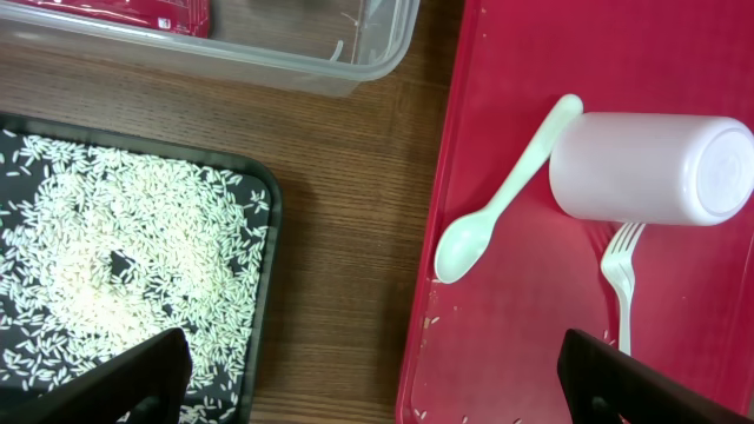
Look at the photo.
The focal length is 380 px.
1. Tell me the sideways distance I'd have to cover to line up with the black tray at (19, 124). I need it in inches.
Left: 7.8 in
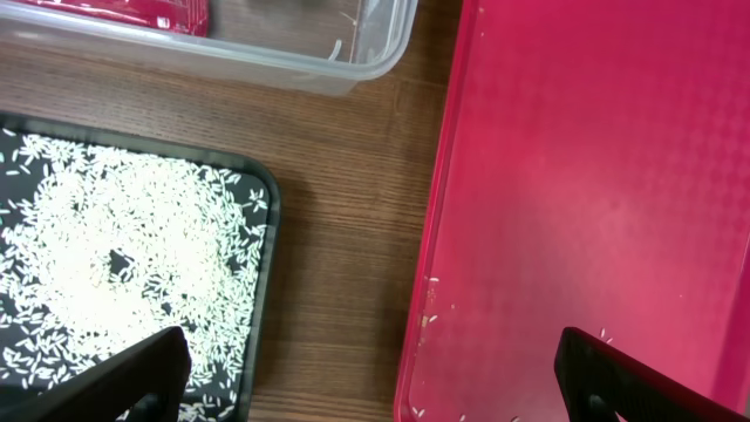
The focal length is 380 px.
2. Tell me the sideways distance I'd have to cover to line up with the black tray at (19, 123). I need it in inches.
Left: 7.8 in
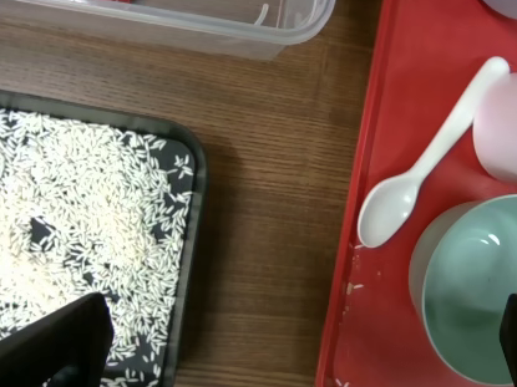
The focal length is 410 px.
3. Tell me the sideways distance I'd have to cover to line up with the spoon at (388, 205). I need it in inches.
Right: 2.1 in
